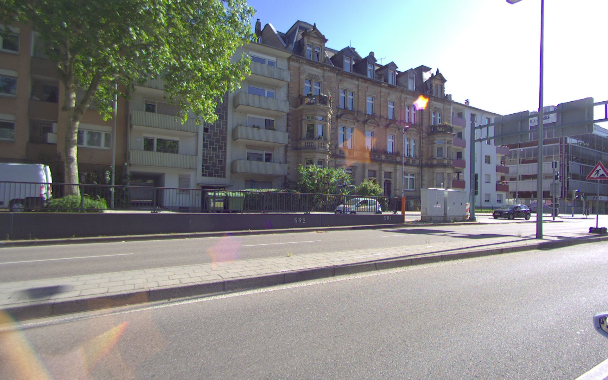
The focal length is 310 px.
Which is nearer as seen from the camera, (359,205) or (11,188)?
(11,188)

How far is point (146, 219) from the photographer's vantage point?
12198mm

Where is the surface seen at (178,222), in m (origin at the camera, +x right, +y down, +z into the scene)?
(-5.23, 1.17, 12.77)

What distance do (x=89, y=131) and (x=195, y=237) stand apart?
16.9 metres

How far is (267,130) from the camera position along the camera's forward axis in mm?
27497

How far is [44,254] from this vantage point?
25.5ft

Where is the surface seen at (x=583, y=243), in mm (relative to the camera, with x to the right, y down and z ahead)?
(8981, 1610, 10096)

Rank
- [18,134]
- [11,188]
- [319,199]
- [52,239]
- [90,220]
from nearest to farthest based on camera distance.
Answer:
[52,239] → [90,220] → [11,188] → [18,134] → [319,199]

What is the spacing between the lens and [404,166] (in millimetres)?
38044

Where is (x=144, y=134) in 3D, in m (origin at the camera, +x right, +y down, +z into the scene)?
(-12.46, -4.28, 23.98)

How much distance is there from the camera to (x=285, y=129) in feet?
97.9

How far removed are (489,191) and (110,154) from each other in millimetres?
48337

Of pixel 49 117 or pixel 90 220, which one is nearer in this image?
pixel 90 220

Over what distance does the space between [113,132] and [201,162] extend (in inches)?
255

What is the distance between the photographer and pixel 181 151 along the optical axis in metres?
25.2

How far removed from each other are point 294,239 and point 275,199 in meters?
14.9

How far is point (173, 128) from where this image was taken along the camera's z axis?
2382cm

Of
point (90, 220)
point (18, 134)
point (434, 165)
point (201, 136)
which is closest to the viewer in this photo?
point (90, 220)

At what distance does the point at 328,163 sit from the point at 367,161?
18.3ft

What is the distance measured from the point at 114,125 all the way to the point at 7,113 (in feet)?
19.2

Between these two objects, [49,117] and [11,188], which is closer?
[11,188]

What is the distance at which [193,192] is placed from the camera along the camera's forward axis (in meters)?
25.7

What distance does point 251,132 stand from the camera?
87.7 ft
